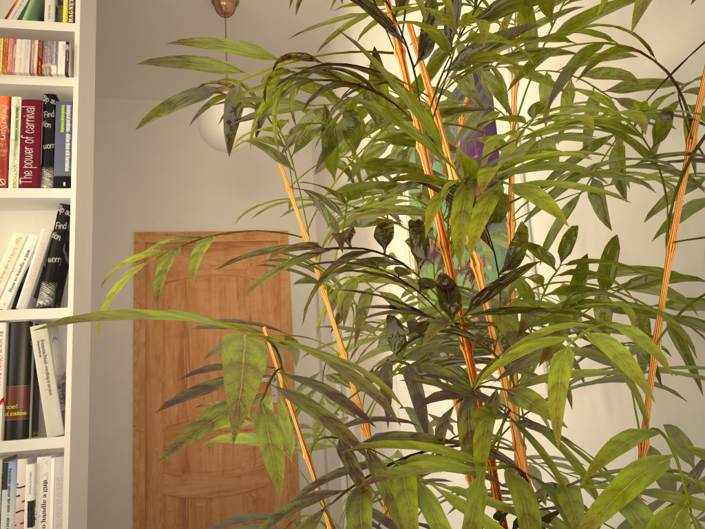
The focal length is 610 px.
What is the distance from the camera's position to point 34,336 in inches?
67.8

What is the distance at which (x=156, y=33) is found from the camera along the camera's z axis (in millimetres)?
3161

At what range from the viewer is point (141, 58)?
134 inches

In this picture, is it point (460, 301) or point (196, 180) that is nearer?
point (460, 301)

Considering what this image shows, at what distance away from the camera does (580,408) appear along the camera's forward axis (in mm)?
1104

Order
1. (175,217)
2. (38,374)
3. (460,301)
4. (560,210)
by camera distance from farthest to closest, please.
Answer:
(175,217) > (38,374) > (460,301) > (560,210)

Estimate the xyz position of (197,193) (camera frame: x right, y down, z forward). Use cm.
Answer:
(-97, -41, 383)

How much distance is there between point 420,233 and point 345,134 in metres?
0.23

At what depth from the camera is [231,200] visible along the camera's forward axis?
12.7 ft

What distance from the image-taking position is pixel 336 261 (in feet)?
1.57

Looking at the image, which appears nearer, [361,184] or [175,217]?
[361,184]

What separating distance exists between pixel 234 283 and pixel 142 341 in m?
0.63

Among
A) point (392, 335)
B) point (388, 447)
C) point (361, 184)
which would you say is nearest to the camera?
point (388, 447)

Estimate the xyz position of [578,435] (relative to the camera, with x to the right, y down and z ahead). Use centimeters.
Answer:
(41, 32, 111)

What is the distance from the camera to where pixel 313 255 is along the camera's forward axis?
0.57 metres

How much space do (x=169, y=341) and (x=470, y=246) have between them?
11.3ft

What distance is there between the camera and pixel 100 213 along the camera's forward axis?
3679 mm

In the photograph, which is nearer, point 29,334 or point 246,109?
point 29,334

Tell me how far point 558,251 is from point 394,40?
26cm

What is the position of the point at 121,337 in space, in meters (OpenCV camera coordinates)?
(-1.35, 0.45, 3.57)

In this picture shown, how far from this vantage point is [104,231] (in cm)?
367

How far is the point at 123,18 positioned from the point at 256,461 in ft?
8.26

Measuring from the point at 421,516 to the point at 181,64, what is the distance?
5.62 ft
